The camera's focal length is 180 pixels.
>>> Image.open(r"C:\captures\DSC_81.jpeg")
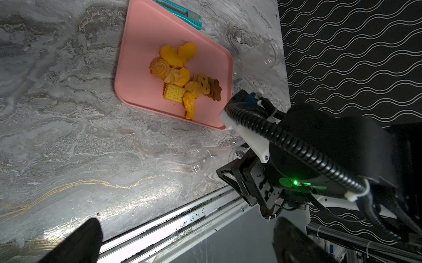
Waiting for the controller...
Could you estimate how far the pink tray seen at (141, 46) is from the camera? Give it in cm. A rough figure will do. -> 35 centimetres
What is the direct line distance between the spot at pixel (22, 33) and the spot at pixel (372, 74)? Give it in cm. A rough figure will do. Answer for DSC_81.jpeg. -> 89 centimetres
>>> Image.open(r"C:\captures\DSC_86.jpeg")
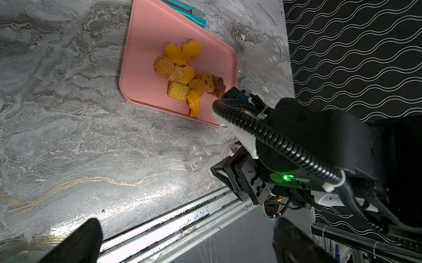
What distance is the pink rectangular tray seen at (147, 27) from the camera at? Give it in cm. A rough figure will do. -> 35 centimetres
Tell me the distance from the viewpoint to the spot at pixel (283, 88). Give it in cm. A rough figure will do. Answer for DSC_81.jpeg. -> 75 centimetres
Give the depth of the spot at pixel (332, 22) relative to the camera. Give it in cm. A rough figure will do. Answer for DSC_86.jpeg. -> 71 centimetres
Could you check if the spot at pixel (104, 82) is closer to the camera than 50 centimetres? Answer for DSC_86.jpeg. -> Yes
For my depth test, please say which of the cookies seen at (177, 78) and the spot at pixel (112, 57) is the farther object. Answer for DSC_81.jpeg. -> The cookies seen at (177, 78)
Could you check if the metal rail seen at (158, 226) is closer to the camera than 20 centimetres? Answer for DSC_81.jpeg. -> No
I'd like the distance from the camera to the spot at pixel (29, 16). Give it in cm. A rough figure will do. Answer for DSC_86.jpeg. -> 23 centimetres
